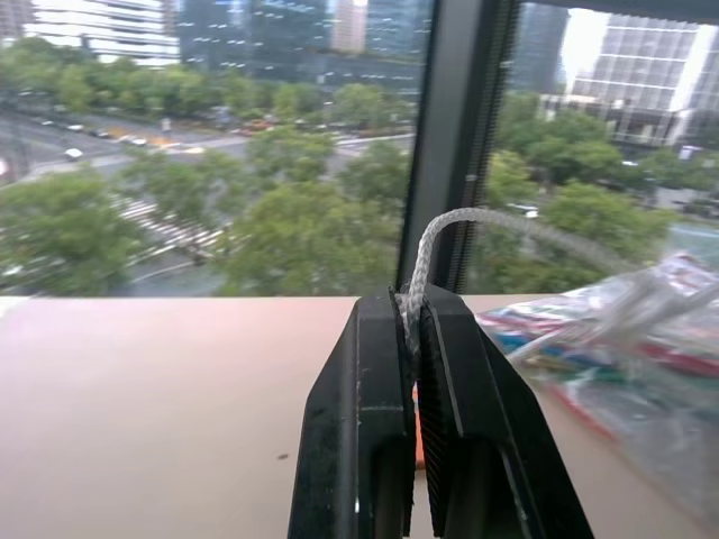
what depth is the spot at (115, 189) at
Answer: 0.923m from the camera.
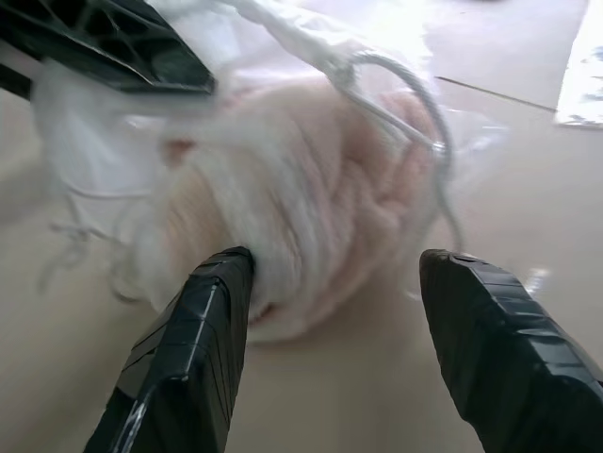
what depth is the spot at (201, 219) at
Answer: 0.103m from the camera.
